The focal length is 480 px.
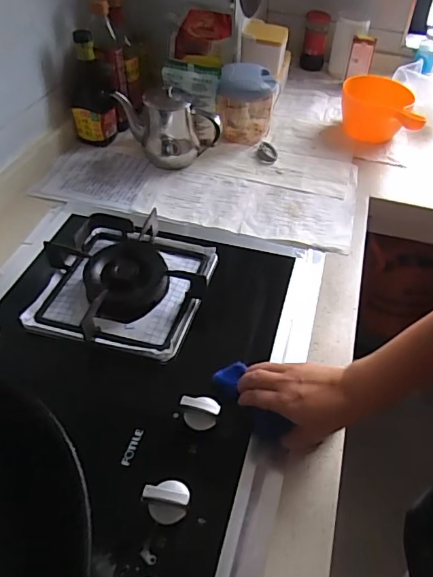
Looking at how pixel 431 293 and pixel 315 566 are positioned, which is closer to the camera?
pixel 315 566

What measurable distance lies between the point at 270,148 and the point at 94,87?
0.352 metres

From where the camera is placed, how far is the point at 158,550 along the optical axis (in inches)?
18.94

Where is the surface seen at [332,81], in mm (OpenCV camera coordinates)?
(306, -546, 1196)

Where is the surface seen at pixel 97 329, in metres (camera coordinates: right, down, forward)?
(-0.149, 0.050, 0.637)

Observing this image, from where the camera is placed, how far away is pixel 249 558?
0.481 m

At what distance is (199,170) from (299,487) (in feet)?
1.948

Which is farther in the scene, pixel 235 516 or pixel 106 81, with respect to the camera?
pixel 106 81

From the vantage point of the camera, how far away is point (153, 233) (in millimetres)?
756

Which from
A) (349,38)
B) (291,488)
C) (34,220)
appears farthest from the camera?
(349,38)

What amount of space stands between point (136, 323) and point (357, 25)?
3.087 feet

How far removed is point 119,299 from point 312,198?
16.20 inches

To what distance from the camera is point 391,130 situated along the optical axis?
0.966 m

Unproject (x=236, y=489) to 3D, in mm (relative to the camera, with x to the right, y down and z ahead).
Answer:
(24, 208, 516)

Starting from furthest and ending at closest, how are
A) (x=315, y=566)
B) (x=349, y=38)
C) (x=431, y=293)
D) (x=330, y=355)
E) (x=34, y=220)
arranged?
(x=431, y=293), (x=349, y=38), (x=34, y=220), (x=330, y=355), (x=315, y=566)

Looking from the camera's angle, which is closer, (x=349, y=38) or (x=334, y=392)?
(x=334, y=392)

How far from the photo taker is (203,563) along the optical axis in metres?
0.476

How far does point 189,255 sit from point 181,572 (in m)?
0.412

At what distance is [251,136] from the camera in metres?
0.968

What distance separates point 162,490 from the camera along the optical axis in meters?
0.484

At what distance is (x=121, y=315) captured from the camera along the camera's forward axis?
0.648 metres

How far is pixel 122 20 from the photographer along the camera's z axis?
0.897 meters

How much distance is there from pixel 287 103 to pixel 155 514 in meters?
0.918
